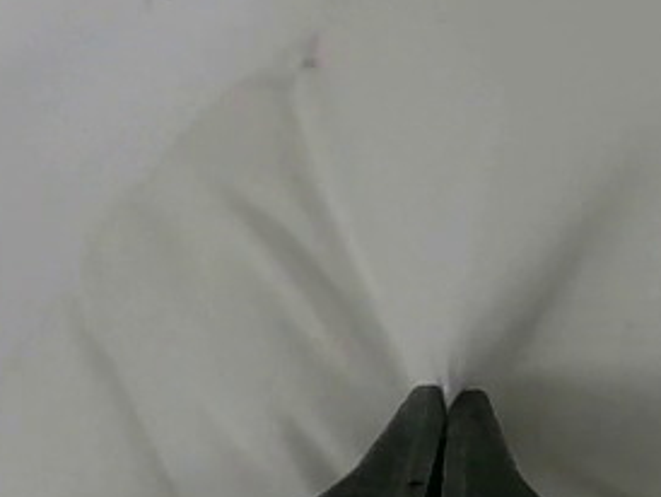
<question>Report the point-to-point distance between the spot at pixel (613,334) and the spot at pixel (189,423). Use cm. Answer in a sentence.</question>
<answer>From the spot at pixel (613,334) to the spot at pixel (189,423) it is 18.3 centimeters.</answer>
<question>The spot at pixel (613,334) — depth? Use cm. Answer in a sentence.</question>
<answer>Relative to the camera, the spot at pixel (613,334) sits at a depth of 29.7 centimeters.</answer>
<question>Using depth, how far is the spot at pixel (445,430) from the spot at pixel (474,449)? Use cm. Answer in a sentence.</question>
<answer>A straight line from the spot at pixel (445,430) to the spot at pixel (474,449) would be 1.1 centimeters long.</answer>
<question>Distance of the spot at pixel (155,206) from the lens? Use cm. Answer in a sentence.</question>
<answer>The z-distance from the camera to the spot at pixel (155,206) is 41.9 centimeters.</answer>
